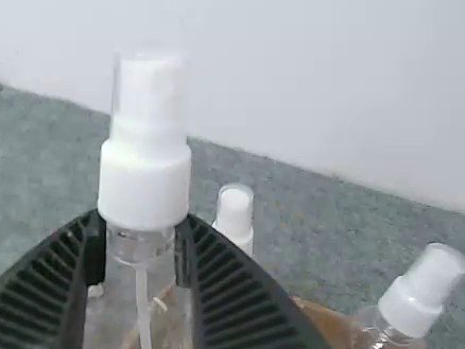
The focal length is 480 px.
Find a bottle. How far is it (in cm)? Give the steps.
Pixel: (233, 224)
Edge pixels: (216, 220), (252, 220)
Span in pixels = 252 − 216 = 36 px
Physical span ≈ 1.9 cm
Depth = focal length × physical span ÷ span in pixels = 480 × 1.9 ÷ 36 = 25.3 cm
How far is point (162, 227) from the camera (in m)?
0.118
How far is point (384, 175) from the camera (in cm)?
45.5
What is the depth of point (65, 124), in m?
0.522
